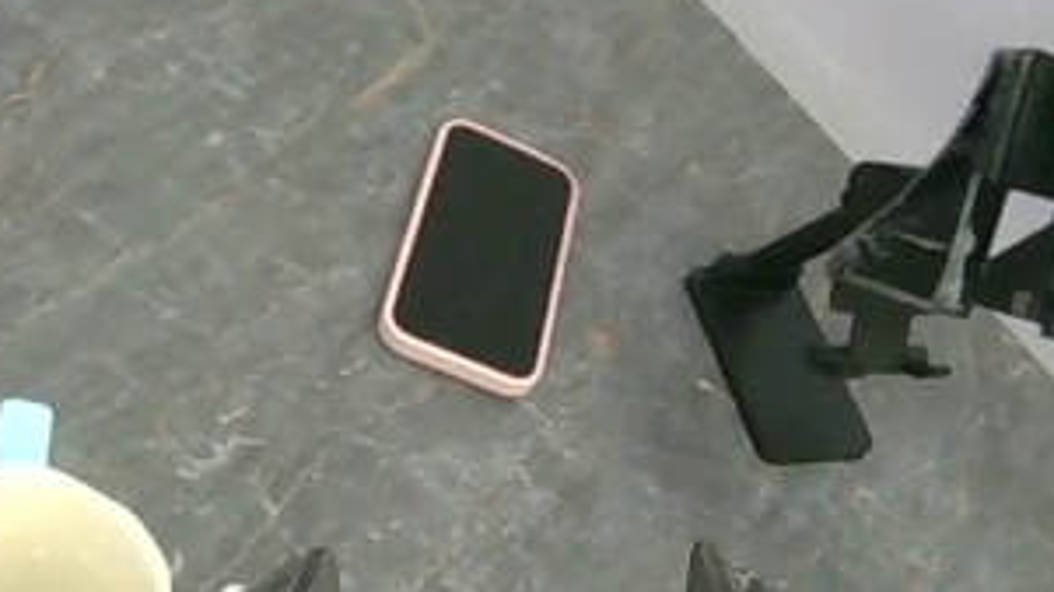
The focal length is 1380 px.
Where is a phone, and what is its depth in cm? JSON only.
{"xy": [474, 296], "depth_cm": 62.2}
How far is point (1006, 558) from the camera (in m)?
0.693
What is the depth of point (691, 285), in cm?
70.4
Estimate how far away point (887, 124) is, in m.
0.860
